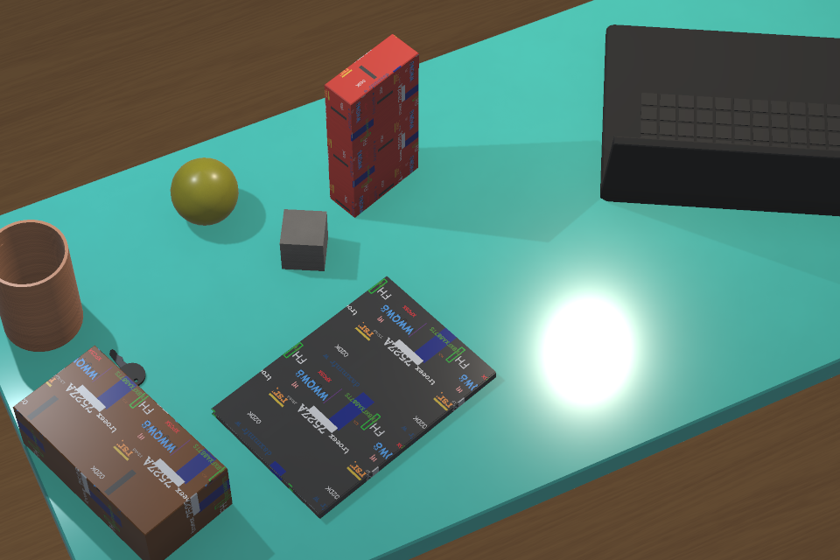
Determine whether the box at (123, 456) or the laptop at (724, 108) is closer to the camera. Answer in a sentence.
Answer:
Checking the box at (123, 456) against the laptop at (724, 108), the one with less depth is the box.
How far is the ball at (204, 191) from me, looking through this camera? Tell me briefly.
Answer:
The ball at (204, 191) sits 1.99 m from the camera.
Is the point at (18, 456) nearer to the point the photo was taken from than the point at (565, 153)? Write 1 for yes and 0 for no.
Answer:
0
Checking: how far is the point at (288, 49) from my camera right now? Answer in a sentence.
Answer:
In camera coordinates, the point at (288, 49) has a depth of 3.26 m.
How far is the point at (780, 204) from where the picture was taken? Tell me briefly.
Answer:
The point at (780, 204) is at a depth of 2.02 m.
